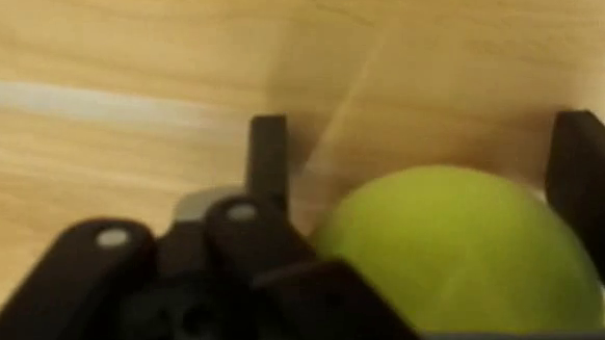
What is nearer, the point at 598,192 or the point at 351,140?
the point at 598,192

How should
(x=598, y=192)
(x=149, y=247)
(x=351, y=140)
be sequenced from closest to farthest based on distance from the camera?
(x=149, y=247), (x=598, y=192), (x=351, y=140)

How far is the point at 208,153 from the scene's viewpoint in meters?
0.162

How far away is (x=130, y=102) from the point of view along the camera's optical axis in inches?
6.27

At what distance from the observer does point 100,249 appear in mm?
111

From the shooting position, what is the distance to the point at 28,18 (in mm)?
155

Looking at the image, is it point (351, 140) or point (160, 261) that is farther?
point (351, 140)

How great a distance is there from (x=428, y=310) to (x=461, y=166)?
0.043 meters

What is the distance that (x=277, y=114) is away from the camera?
0.153 m

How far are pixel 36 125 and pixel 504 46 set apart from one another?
98 millimetres

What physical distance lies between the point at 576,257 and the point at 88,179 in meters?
0.100

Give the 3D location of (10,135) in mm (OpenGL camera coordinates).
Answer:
(-62, 7, -164)

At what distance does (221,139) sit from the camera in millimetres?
160

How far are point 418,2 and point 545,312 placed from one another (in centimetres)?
6.3

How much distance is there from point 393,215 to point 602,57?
2.13 inches

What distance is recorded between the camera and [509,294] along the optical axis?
126mm

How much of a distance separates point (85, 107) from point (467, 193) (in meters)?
0.081

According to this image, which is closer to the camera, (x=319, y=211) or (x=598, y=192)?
(x=598, y=192)

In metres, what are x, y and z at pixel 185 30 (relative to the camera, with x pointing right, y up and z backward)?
(-0.024, 0.028, -0.153)

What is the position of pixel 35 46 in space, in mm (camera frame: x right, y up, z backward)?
(-55, 26, -157)

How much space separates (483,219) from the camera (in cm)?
13.3

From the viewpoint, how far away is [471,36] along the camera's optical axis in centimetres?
14.9

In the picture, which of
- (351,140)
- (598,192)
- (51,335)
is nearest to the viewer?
(51,335)
